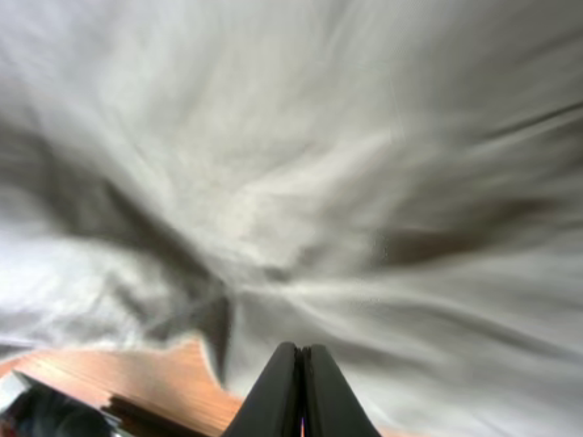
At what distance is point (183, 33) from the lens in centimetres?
16.3

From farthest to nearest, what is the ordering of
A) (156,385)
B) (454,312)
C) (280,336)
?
1. (156,385)
2. (280,336)
3. (454,312)

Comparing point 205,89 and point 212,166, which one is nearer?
point 205,89

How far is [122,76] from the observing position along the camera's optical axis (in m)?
0.195

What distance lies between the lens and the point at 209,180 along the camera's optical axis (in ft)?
0.657

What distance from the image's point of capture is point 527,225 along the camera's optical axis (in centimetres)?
13.2

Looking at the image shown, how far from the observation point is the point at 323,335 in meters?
0.215

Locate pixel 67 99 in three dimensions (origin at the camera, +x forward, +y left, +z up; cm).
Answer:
(22.9, 12.0, 6.4)

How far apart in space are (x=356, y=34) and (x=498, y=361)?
0.445 feet

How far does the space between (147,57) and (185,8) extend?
0.034 m

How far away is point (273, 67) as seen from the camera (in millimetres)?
149

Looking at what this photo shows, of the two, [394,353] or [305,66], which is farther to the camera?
[394,353]

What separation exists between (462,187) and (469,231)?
17 mm

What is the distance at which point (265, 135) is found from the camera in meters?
0.167

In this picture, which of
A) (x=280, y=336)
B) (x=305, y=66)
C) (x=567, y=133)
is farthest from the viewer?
(x=280, y=336)

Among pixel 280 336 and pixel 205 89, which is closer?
pixel 205 89

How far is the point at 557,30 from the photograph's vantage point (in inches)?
4.05

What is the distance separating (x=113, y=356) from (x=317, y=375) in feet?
1.296

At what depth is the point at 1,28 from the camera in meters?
0.225

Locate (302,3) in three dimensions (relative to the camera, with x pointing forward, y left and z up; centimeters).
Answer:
(13.2, -0.4, 6.8)

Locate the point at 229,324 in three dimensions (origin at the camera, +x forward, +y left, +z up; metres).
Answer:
(0.256, 0.037, -0.063)

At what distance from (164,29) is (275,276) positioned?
121mm

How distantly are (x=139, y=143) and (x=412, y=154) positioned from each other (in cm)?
13.8
